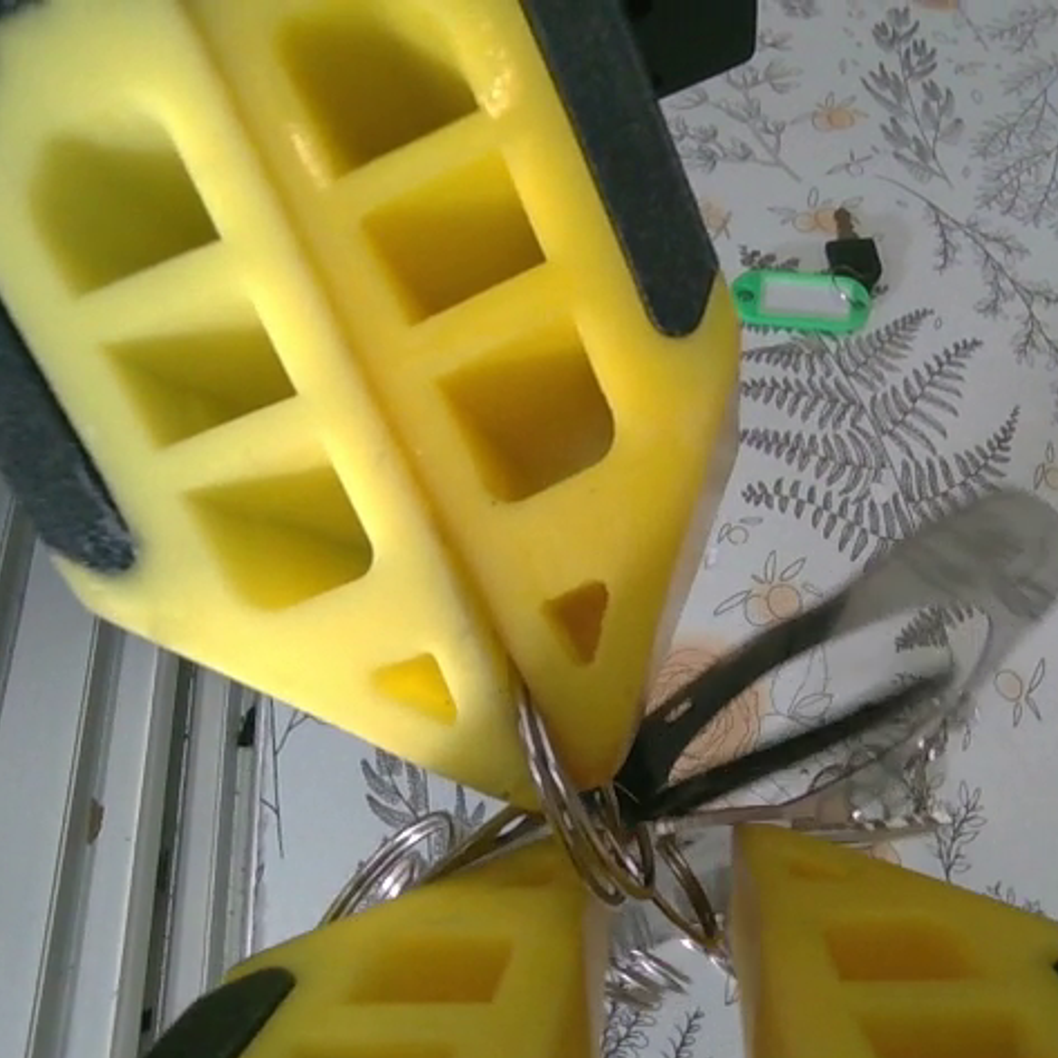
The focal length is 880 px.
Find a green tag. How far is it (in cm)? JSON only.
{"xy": [775, 300], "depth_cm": 29.8}
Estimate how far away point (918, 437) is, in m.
0.281
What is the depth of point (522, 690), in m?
0.065
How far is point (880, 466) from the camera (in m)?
0.275
